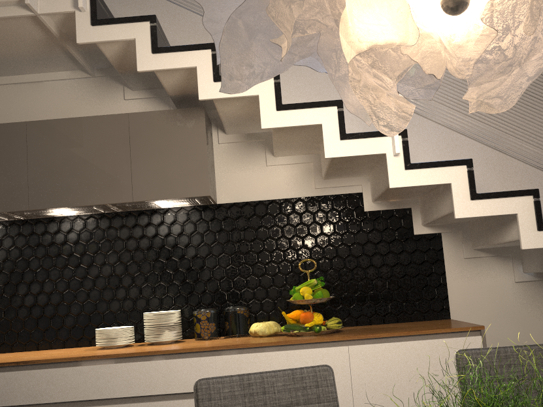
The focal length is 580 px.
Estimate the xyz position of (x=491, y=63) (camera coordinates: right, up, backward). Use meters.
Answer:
(0.47, 0.30, -1.24)

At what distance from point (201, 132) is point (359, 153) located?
1.03 meters

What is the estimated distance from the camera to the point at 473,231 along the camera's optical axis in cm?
352

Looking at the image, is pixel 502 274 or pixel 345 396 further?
pixel 502 274

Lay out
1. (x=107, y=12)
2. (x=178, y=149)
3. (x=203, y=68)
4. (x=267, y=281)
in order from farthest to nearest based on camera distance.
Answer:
(x=267, y=281)
(x=178, y=149)
(x=107, y=12)
(x=203, y=68)

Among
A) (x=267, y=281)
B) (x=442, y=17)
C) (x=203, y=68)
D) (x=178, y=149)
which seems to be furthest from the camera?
(x=267, y=281)

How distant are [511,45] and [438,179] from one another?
1593 mm

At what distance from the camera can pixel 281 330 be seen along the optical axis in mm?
3238

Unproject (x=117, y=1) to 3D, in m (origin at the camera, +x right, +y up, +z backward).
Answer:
(-1.02, 1.34, -3.88)

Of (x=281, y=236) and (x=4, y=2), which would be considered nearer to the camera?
(x=4, y=2)

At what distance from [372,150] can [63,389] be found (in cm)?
197

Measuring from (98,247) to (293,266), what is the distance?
122 cm

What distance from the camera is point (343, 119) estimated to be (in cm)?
280

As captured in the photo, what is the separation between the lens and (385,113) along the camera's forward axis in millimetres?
1180

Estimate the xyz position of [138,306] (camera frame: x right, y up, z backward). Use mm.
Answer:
(-824, -642, -3576)

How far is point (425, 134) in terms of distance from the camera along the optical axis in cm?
371

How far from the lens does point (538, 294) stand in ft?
11.6

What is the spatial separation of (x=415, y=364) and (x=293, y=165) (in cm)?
144

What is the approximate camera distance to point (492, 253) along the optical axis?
3.57 meters

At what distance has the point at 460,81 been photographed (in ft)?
9.09

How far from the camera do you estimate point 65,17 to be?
3092 millimetres

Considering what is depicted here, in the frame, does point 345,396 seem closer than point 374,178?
Yes

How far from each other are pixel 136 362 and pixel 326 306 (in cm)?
121
